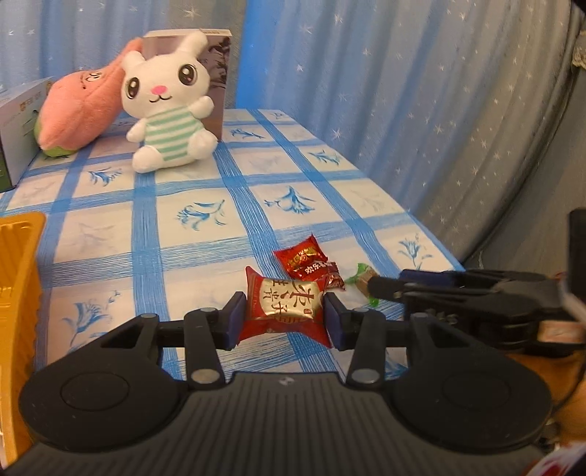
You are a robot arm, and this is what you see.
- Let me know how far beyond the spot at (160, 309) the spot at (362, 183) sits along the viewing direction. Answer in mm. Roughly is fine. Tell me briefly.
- The spot at (362, 183) is 207 millimeters farther back.
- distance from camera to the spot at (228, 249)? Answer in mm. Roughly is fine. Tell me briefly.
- 260 millimeters.
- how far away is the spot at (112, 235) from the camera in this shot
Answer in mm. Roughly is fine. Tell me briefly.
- 241 millimeters from the camera.
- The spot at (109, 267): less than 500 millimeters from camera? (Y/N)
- Y
